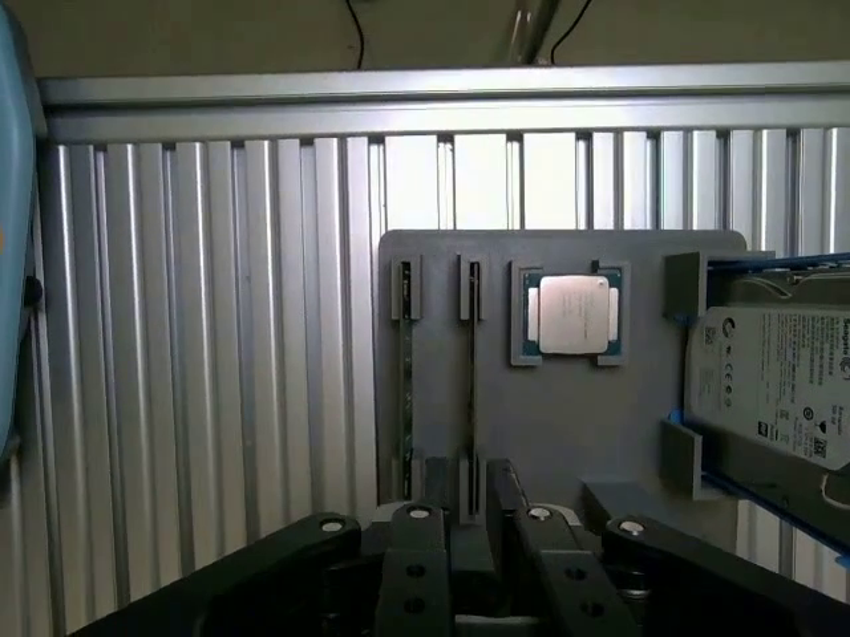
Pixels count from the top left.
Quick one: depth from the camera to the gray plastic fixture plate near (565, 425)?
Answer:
29.7 centimeters
